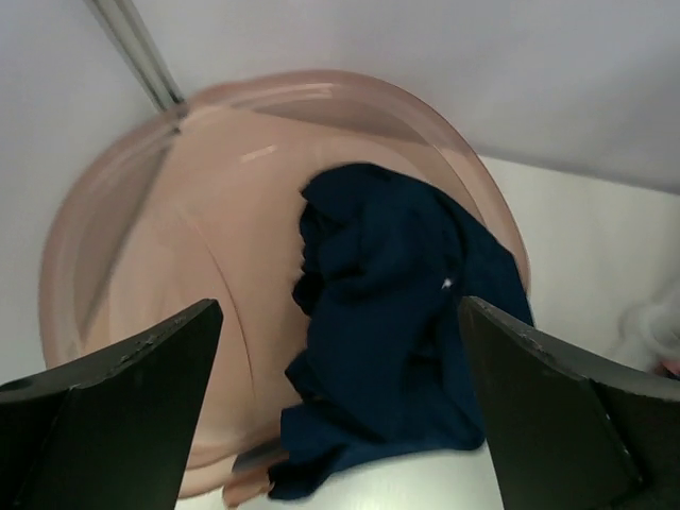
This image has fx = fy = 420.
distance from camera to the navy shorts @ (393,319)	32.5 cm
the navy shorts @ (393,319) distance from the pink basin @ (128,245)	30.8 cm
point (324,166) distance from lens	49.0 cm
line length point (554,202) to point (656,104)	14.4 cm
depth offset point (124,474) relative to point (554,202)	-41.4 cm
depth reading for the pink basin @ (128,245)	45.1 cm
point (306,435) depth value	31.3 cm
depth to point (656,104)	38.5 cm
